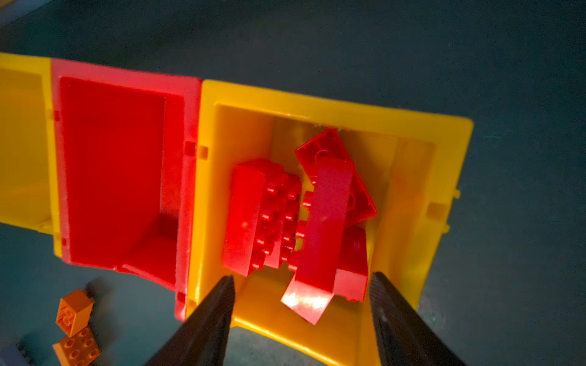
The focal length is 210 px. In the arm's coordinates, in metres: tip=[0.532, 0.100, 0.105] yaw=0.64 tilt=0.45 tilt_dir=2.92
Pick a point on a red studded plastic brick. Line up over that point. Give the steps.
Red studded plastic brick: at (326, 145)
Where the gripper would land: (299, 270)
Error right in the image ≈ 0.006 m
Error up in the image ≈ 0.060 m
Image right, in the arm's axes = (cos(yaw), sin(yaw)) = (cos(0.64), sin(0.64)) = (0.802, 0.597)
Image up, in the arm's axes = (-sin(yaw), cos(yaw)) = (-0.597, 0.802)
Move = error right × image right + error up × image up = 0.006 × (0.802, 0.597) + 0.060 × (-0.597, 0.802) = (-0.031, 0.052) m
New position = tip + move = (0.532, 0.100) + (-0.031, 0.052) = (0.501, 0.152) m
Distance to move = √((-0.031)² + 0.052²) = 0.061 m
Lined up to begin with (within 0.02 m)? 0.061 ≥ 0.02, so no
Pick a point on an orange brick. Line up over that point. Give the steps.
Orange brick: at (76, 305)
Where the gripper would land: (299, 270)
Error right in the image ≈ -0.327 m
Error up in the image ≈ -0.142 m
Image right, in the arm's axes = (cos(yaw), sin(yaw)) = (cos(0.64), sin(0.64)) = (0.802, 0.597)
Image up, in the arm's axes = (-sin(yaw), cos(yaw)) = (-0.597, 0.802)
Move = error right × image right + error up × image up = -0.327 × (0.802, 0.597) + (-0.142) × (-0.597, 0.802) = (-0.177, -0.309) m
New position = tip + move = (0.532, 0.100) + (-0.177, -0.309) = (0.355, -0.209) m
Distance to move = √((-0.177)² + (-0.309)²) = 0.356 m
Lined up to begin with (within 0.02 m)? 0.356 ≥ 0.02, so no
